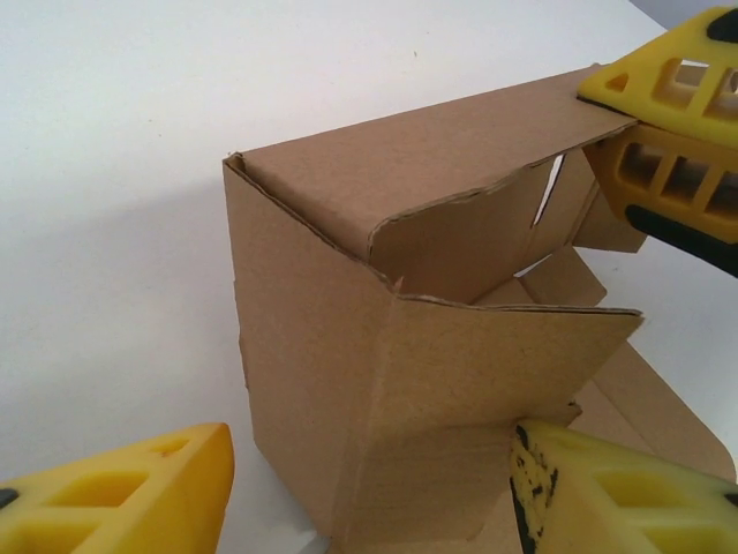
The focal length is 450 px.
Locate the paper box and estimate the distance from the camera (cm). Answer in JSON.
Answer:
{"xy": [346, 381], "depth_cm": 8.0}

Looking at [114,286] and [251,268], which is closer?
[251,268]

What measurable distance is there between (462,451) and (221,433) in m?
0.048

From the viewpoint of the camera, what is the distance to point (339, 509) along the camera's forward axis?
109 millimetres

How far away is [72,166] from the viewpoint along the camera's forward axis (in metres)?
0.195

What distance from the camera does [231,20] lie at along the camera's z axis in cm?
28.4

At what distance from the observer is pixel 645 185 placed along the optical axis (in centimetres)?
12.2

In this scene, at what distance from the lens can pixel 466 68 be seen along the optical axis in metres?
0.336

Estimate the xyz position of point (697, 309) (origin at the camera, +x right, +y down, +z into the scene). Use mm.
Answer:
(196, 19, 265)

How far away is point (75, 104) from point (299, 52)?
13.5 centimetres

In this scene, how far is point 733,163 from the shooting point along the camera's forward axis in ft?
0.343

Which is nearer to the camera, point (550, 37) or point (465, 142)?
point (465, 142)

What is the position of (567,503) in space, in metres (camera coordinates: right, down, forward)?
(0.030, 0.033, 0.066)

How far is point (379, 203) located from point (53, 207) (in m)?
0.172

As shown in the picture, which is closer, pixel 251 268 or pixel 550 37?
pixel 251 268

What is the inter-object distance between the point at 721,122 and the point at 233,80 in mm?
231

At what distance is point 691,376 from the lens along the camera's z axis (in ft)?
0.771

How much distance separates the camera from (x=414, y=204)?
69 mm
